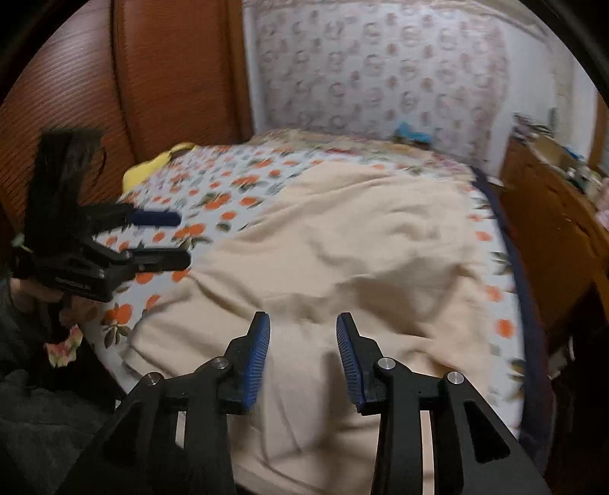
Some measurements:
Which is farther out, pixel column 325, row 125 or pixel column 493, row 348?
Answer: pixel column 325, row 125
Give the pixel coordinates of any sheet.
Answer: column 213, row 182
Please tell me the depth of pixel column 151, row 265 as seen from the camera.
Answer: approximately 137 mm
